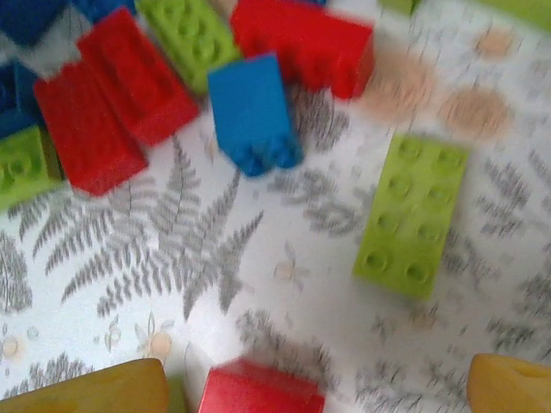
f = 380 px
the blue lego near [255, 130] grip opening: 1.3 inches
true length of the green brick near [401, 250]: 2.5 inches
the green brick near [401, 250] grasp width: 1.2 inches
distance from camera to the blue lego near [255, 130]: 6.1 inches
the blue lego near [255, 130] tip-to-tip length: 1.9 inches
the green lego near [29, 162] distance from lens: 7.6 inches
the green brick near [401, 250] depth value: 5.9 inches
